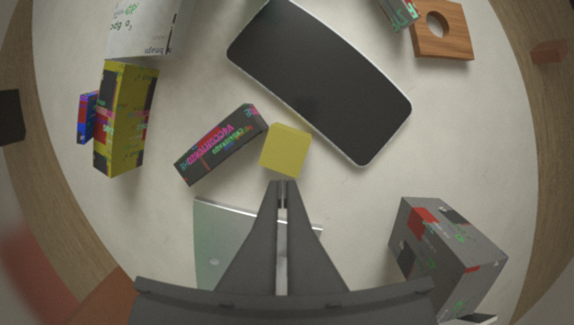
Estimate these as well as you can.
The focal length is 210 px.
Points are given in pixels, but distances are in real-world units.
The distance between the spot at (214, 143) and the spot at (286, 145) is 6 cm.
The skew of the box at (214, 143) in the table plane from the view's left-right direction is 35°.
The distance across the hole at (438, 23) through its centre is 3 cm.
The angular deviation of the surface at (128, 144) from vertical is 0°.
